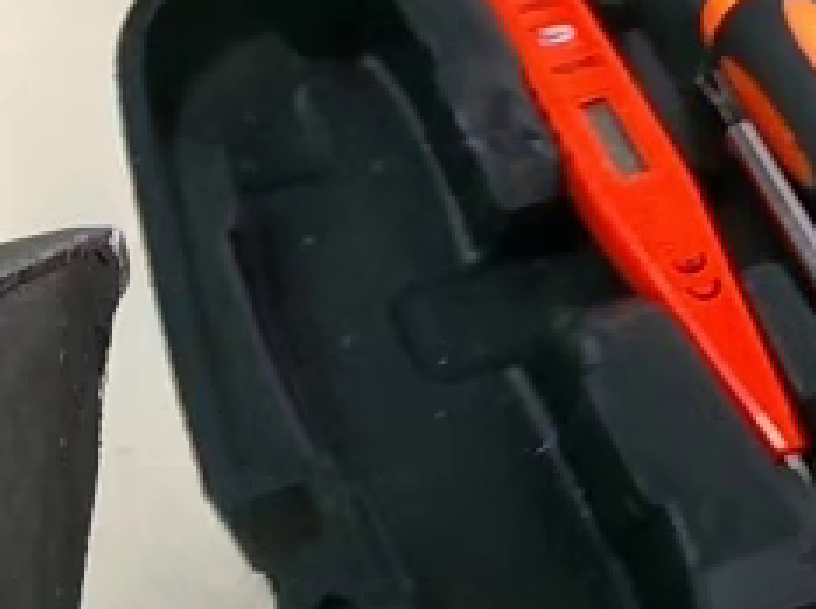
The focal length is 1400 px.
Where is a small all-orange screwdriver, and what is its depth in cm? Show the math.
Position in the image: (614, 159)
Edges: (599, 244), (703, 192)
Size in pixels = sqrt((703 - 599)**2 + (244 - 192)**2) = 116 px
Real size ~ 1.9 cm
Distance = focal length * real size / size in pixels = 1400 * 1.9 / 116 = 22.9 cm
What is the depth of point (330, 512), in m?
0.18
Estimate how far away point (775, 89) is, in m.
0.24
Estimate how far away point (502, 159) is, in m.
0.23
